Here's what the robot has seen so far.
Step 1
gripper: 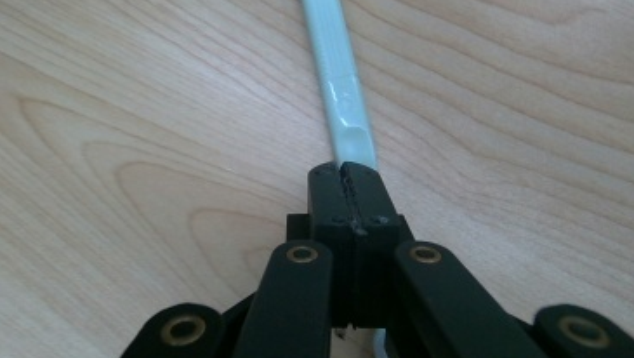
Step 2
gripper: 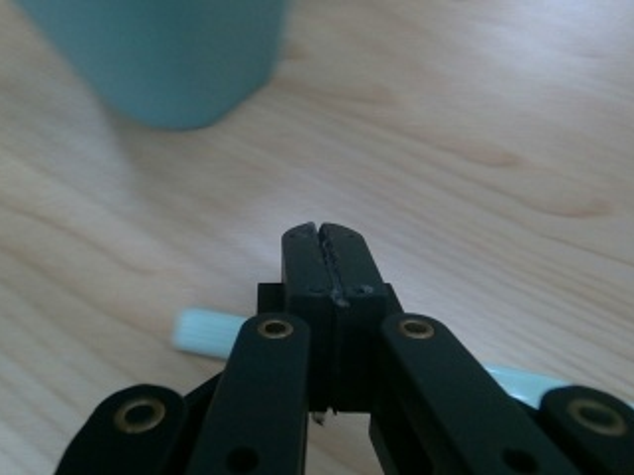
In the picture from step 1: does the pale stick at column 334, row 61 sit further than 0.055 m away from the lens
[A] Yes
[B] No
A
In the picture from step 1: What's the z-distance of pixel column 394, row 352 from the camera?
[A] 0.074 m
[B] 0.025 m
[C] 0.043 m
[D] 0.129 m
A
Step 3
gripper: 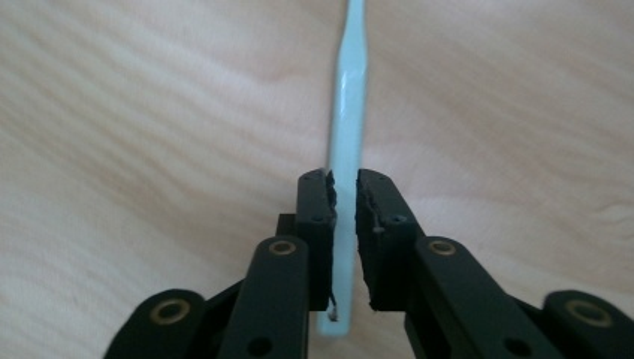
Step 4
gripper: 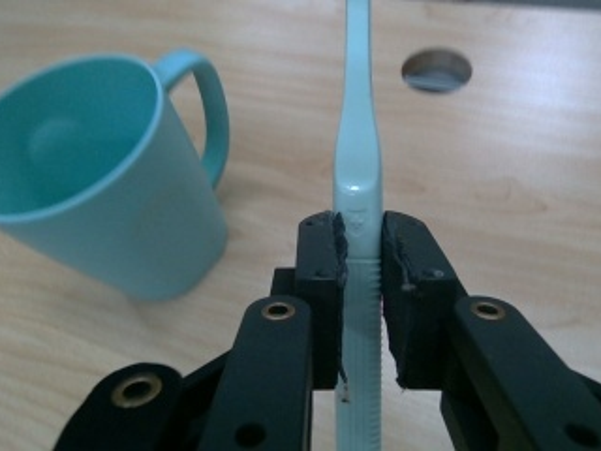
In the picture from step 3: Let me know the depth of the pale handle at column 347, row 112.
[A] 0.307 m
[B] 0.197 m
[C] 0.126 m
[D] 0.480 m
C
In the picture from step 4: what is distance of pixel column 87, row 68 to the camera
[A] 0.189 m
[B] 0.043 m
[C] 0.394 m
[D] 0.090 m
A
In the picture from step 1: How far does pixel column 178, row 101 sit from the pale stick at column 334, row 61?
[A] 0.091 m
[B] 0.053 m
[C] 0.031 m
B
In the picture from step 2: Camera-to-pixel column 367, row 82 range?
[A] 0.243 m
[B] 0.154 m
B
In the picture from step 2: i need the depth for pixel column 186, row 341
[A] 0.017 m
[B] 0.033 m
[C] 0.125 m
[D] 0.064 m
C
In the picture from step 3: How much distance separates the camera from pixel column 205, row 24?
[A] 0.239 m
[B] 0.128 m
B
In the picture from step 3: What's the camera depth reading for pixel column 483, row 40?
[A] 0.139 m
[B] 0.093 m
A
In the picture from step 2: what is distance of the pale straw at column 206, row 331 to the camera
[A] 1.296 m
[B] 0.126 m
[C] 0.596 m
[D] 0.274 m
B
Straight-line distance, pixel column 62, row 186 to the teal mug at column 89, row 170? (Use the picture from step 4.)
0.015 m
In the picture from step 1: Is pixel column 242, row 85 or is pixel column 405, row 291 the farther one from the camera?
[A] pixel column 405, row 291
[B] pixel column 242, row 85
B
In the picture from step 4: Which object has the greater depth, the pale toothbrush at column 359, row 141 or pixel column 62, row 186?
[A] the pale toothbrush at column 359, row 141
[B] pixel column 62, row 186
B
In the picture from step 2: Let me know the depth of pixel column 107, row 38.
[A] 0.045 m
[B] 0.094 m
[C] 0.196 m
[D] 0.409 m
B
